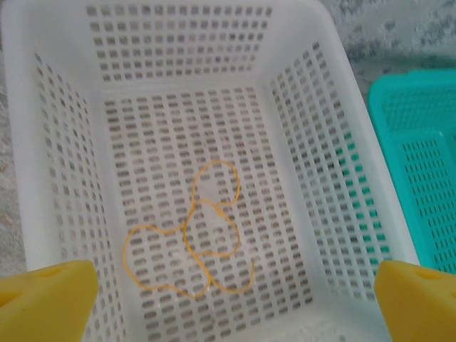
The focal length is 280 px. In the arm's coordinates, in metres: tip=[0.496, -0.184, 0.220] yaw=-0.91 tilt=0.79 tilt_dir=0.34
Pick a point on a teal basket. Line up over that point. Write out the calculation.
Teal basket: at (412, 106)
Spot straight below the gripper: (175, 263)
Error right in the picture ≈ 0.253 m
Error up in the picture ≈ 0.171 m
Picture right, in the arm's axes = (cos(yaw), sin(yaw)) = (cos(-0.91), sin(-0.91)) = (0.614, -0.790)
Picture up, in the arm's axes = (-sin(yaw), cos(yaw)) = (0.790, 0.614)
Move = error right · picture right + error up · picture up = 0.253 · (0.614, -0.790) + 0.171 · (0.790, 0.614) = (0.290, -0.095) m
New position = tip + move = (0.496, -0.184) + (0.290, -0.095) = (0.786, -0.279) m
Length of the move = √(0.290² + (-0.095)²) = 0.305 m
Lined up before the move (within 0.02 m)? 0.305 ≥ 0.02, so no
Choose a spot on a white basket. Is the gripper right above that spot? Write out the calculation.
White basket: at (132, 92)
Spot straight below the gripper: (175, 263)
Error right in the picture ≈ -0.055 m
Error up in the picture ≈ 0.171 m
Picture right, in the arm's axes = (cos(yaw), sin(yaw)) = (cos(-0.91), sin(-0.91)) = (0.614, -0.790)
Picture up, in the arm's axes = (-sin(yaw), cos(yaw)) = (0.790, 0.614)
Move = error right · picture right + error up · picture up = -0.055 · (0.614, -0.790) + 0.171 · (0.790, 0.614) = (0.101, 0.148) m
New position = tip + move = (0.496, -0.184) + (0.101, 0.148) = (0.597, -0.036) m
Length of the move = √(0.101² + 0.148²) = 0.179 m
Lined up (within 0.02 m)? 0.179 ≥ 0.02, so no
